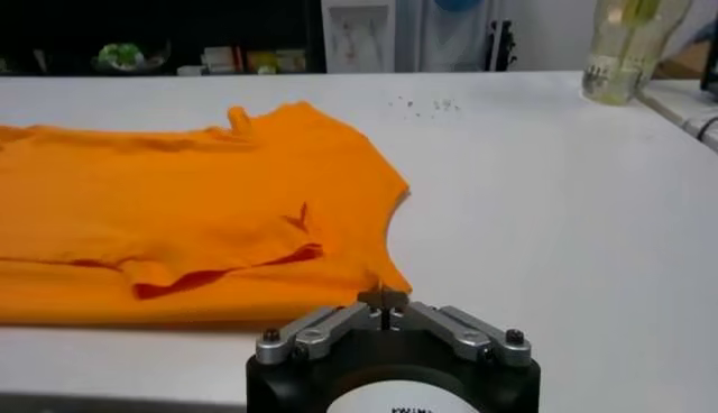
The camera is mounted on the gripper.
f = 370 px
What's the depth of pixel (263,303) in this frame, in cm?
25.4
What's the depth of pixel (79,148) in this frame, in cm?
45.6
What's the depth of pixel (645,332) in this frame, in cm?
23.2
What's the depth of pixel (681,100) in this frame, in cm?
52.3
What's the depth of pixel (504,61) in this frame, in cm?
179.6
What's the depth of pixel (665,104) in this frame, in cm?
50.9
